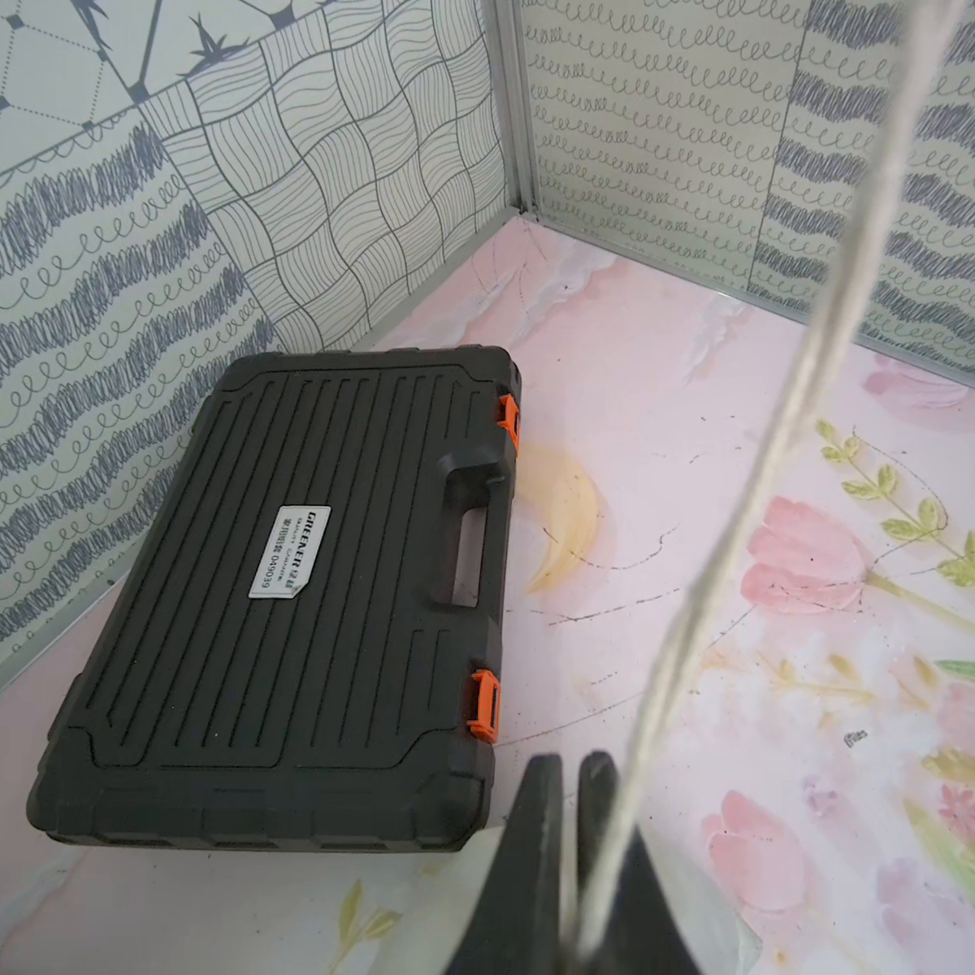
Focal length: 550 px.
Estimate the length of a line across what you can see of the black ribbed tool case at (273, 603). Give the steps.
Real size ≈ 36.2 cm
Edges: (256, 848), (292, 356)
Size in pixels = √((292 - 256)² + (848 - 356)²) = 493 px
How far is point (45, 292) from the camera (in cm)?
38.8
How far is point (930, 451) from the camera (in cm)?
50.6
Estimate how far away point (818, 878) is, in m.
0.344
